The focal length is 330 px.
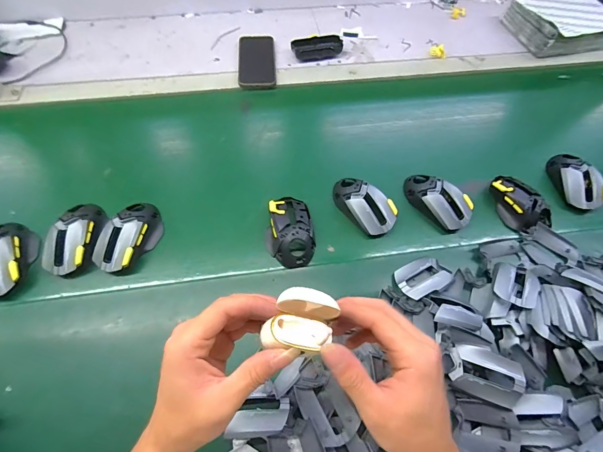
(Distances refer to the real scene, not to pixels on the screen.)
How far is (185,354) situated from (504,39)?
0.919 meters

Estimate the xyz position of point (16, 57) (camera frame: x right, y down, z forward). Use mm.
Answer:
(-580, -343, 679)

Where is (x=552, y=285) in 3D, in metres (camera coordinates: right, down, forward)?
(0.346, 0.082, 0.460)

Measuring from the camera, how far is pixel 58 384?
42.3 centimetres

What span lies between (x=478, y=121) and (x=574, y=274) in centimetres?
35.6

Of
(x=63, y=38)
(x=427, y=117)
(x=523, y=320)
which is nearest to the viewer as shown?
(x=523, y=320)

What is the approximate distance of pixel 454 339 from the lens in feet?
1.394

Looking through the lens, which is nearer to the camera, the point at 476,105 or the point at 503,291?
the point at 503,291

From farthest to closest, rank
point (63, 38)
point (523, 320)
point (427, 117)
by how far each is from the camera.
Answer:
point (63, 38) → point (427, 117) → point (523, 320)

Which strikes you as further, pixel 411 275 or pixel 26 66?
pixel 26 66

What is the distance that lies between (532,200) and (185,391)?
22.42 inches

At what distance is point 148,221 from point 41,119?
34.3 cm

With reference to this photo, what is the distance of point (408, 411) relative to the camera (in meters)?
0.228

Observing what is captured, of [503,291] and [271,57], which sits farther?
[271,57]

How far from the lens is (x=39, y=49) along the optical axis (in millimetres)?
704

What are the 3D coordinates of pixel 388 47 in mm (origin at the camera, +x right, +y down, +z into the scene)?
(198, -404, 757)

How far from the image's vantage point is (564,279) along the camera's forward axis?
47.2 centimetres

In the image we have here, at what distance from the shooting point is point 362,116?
676 mm

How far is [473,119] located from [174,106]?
59.9 centimetres

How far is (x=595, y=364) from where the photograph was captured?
41.1cm

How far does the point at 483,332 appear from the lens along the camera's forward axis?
0.445 metres

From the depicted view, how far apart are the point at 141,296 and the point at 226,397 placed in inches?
11.92

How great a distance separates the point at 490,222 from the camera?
1.832 ft
